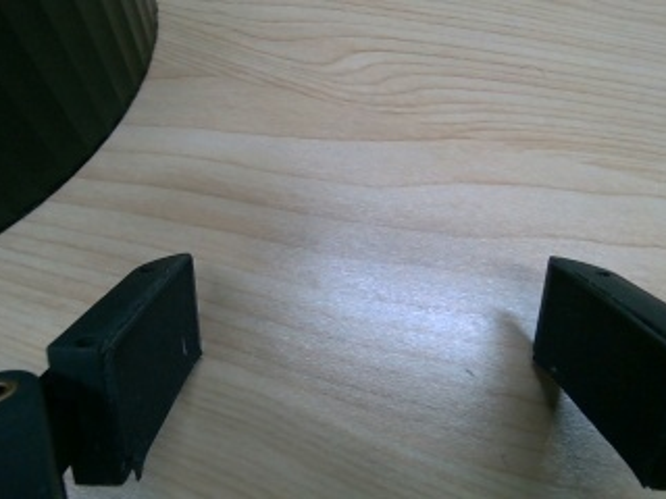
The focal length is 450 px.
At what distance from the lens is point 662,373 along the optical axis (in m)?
0.06

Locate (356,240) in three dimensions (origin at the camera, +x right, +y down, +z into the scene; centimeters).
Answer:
(0.6, -0.2, 11.5)

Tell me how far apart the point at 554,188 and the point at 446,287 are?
0.146 feet

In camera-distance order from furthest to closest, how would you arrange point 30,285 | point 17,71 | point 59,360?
point 30,285 → point 17,71 → point 59,360

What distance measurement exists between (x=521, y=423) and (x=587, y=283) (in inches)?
1.49

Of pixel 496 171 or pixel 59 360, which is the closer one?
pixel 59 360

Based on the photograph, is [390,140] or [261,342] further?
[390,140]

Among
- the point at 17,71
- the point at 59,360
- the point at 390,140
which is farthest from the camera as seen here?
the point at 390,140

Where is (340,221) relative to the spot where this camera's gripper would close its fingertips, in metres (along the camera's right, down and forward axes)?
(-0.006, -0.014, 0.005)

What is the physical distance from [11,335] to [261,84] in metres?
0.10

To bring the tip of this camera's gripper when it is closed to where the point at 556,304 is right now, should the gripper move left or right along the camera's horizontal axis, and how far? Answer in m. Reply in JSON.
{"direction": "right", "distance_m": 0.032}

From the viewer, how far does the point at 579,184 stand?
125mm

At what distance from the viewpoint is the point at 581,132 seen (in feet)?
0.44

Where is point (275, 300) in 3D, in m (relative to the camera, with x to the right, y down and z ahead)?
(-0.014, 0.012, 0.107)

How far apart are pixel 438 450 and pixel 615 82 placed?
127 millimetres

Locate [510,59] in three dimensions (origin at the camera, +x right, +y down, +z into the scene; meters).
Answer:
(0.058, -0.062, 0.147)

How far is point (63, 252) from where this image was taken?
0.11m

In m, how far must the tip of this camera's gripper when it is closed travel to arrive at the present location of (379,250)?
0.008

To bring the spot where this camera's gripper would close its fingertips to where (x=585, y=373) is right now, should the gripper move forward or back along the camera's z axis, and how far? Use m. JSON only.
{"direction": "back", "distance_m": 0.038}

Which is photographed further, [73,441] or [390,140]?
[390,140]

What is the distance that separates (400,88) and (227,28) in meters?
0.06

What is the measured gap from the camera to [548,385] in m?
0.10

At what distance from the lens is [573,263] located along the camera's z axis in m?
0.08

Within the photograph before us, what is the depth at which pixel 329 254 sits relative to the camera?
113mm

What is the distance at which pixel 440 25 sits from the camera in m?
0.15

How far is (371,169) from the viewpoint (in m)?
0.13
